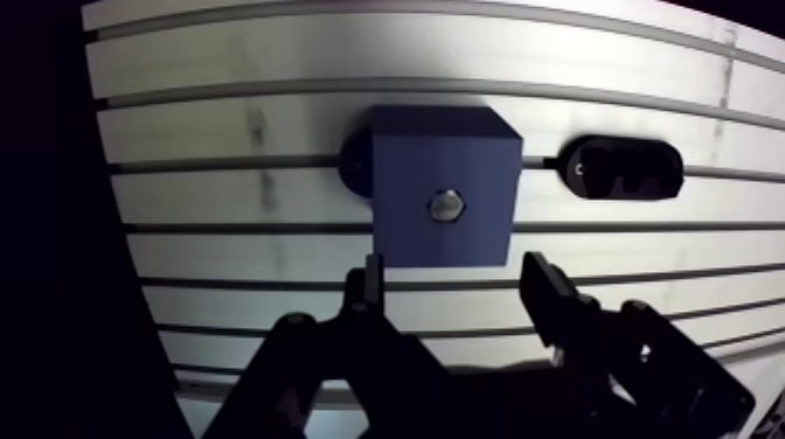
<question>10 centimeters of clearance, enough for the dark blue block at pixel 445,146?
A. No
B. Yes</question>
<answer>B</answer>
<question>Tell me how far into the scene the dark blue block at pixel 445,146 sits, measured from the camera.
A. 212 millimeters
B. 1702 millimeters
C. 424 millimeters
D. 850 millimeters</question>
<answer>A</answer>
